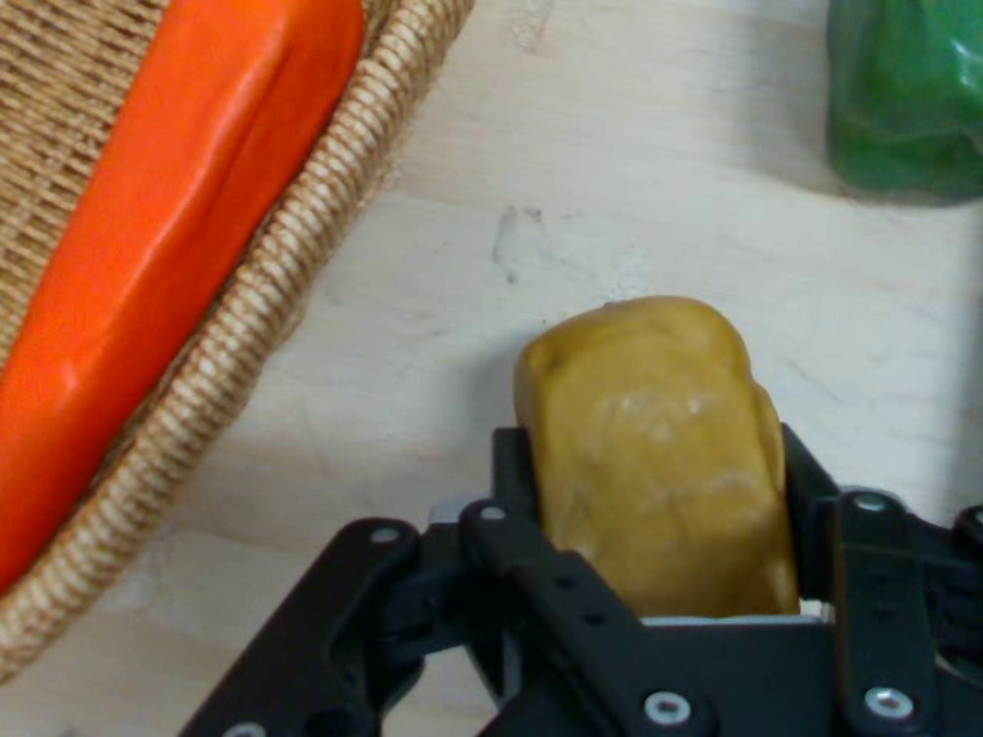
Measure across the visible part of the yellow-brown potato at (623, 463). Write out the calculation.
Physical span ≈ 4.6 cm
Opposite edges: (534, 473), (783, 448)
Apparent span = √((783 − 534)² + (473 − 448)²) = 250 px
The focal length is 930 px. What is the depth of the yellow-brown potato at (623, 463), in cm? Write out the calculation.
Distance = focal length × physical span ÷ apparent span = 930 × 4.6 ÷ 250 = 17.1 cm
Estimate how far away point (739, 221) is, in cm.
23.6
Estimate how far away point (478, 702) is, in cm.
21.2
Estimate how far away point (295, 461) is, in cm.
22.5
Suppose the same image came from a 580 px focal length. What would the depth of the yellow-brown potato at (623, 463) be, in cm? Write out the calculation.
Distance = focal length × physical span ÷ apparent span = 580 × 4.6 ÷ 250 = 10.7 cm
